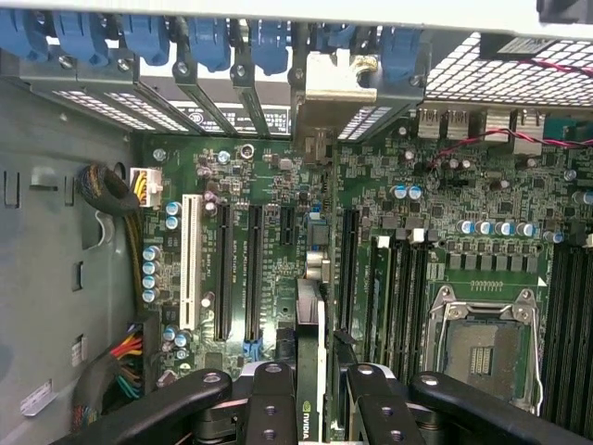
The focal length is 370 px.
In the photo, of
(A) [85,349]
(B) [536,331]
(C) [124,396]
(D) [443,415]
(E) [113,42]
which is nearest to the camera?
(D) [443,415]

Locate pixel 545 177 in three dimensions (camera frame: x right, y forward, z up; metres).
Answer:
(0.166, 0.240, 0.033)

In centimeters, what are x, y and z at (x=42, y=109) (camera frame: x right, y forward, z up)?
(-10.5, 14.9, 4.8)

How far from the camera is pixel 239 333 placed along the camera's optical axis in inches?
9.57

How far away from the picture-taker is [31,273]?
0.489 ft

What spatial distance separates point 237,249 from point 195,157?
6.6 centimetres

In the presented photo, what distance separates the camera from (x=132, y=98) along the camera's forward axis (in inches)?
5.91

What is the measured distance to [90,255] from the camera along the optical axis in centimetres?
19.2

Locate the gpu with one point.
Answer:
(309, 321)

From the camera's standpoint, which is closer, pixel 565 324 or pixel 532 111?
pixel 532 111

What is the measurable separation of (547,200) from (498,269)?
0.057 m

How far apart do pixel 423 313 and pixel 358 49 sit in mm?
180

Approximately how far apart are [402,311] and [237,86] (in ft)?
0.595

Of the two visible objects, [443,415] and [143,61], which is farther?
[143,61]

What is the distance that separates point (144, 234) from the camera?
237mm

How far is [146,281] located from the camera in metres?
0.234

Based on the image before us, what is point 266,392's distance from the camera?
0.299ft

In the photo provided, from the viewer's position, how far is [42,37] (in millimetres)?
120
